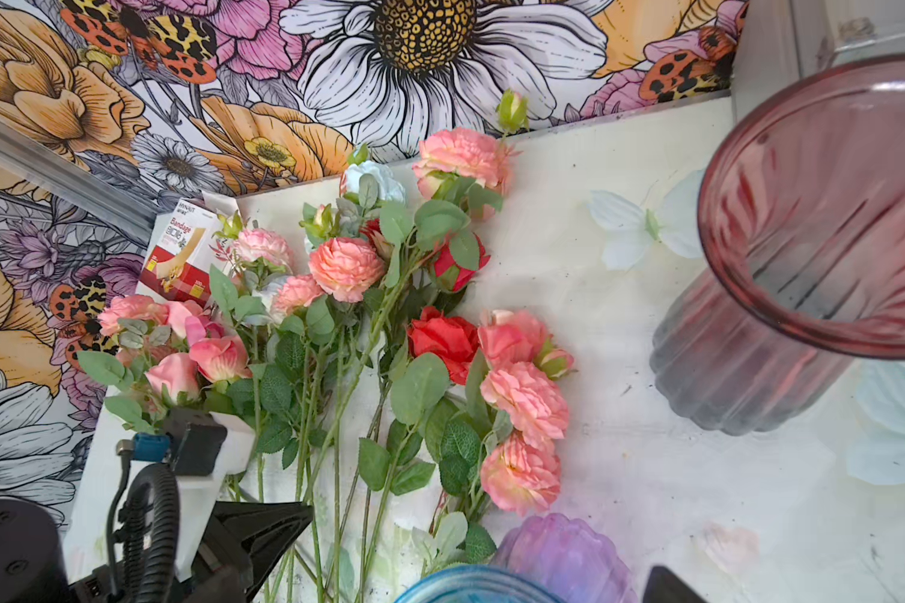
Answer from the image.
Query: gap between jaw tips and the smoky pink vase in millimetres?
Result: ~200 millimeters
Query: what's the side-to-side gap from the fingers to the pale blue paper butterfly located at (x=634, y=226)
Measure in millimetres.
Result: 178 millimeters right
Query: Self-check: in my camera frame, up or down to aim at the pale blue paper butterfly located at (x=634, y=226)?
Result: up
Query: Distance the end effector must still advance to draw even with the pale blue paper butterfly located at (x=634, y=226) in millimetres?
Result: ~327 millimeters
